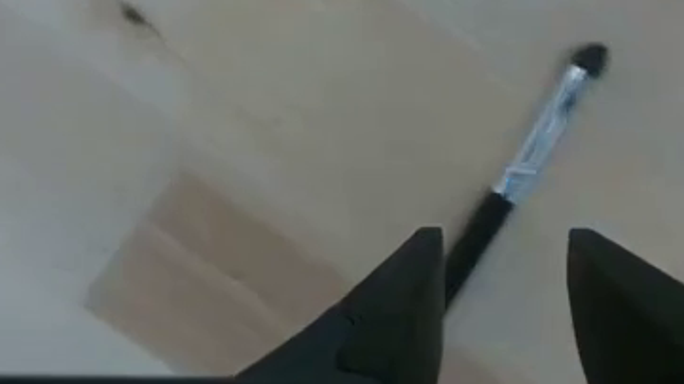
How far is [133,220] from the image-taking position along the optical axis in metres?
0.136

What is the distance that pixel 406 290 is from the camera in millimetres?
80

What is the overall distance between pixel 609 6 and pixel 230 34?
7.6 cm

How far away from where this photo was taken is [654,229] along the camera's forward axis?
0.403 feet

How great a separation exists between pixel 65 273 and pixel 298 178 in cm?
5.2

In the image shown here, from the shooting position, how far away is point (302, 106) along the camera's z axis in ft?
0.415

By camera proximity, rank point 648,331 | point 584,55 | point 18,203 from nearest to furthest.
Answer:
point 648,331
point 584,55
point 18,203

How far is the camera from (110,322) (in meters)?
0.141

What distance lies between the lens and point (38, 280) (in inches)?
5.55

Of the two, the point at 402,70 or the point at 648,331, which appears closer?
the point at 648,331

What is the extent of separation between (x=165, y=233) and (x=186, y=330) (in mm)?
21

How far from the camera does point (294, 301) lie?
0.136 meters

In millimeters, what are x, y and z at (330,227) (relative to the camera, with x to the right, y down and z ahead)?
(-2, 7, 131)

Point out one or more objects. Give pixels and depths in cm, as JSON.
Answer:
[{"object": "makeup brush", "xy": [531, 159], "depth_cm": 12.3}]

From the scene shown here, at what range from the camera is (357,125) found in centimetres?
12.6

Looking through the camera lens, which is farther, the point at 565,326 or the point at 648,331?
the point at 565,326

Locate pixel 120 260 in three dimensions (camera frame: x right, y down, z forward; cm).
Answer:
(-4.5, 1.4, 13.8)
